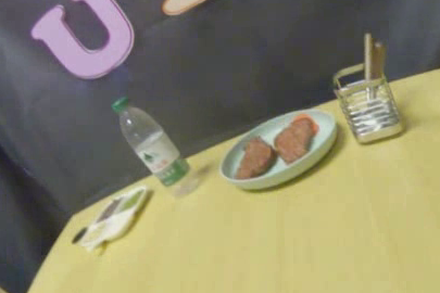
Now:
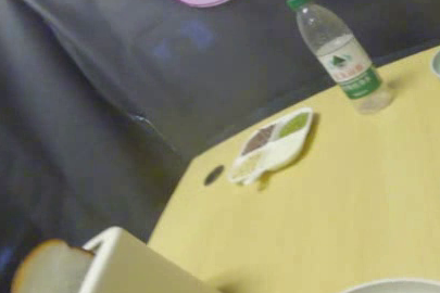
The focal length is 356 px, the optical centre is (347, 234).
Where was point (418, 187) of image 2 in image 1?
[174, 268]
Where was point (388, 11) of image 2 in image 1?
[224, 92]
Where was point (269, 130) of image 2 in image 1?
[118, 202]
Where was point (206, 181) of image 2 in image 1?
[74, 240]
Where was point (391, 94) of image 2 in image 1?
[199, 180]
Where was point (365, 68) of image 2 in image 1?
[170, 162]
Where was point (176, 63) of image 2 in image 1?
[61, 129]
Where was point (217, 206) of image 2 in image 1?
[72, 265]
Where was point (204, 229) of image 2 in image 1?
[61, 283]
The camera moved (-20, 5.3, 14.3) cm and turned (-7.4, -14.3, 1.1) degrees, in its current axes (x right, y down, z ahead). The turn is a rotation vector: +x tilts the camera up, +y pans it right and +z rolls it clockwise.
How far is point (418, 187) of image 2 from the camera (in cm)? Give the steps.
In image 1: (174, 268)
Lens distortion: too large to triangulate
Depth ~ 37.2 cm
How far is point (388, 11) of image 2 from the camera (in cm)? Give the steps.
In image 1: (224, 92)
Lens distortion: too large to triangulate
Depth ~ 60.7 cm
